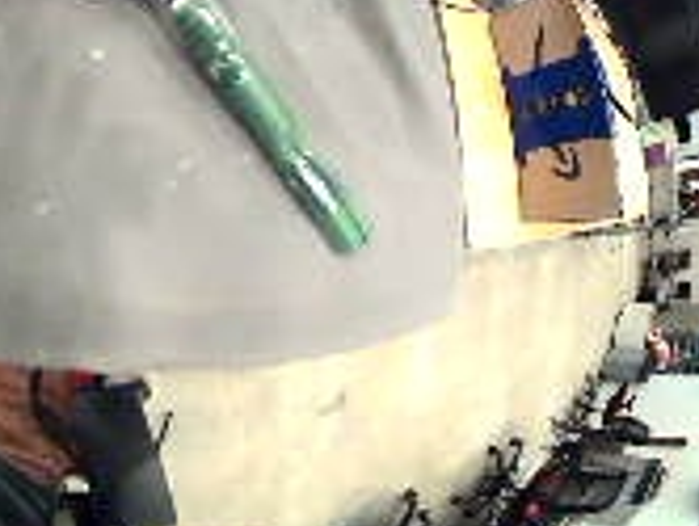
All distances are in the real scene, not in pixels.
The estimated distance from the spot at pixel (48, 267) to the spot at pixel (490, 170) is 52.8 cm.
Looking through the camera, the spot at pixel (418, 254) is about 32.9 cm away.
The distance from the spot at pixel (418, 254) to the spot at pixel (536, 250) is 210.6 cm.
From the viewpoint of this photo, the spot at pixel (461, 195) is 35.7 cm away.
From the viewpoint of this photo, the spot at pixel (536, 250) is 208.6 cm away.
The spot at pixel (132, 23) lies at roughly 15.3 cm from the camera.
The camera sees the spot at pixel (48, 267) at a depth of 14.9 cm.
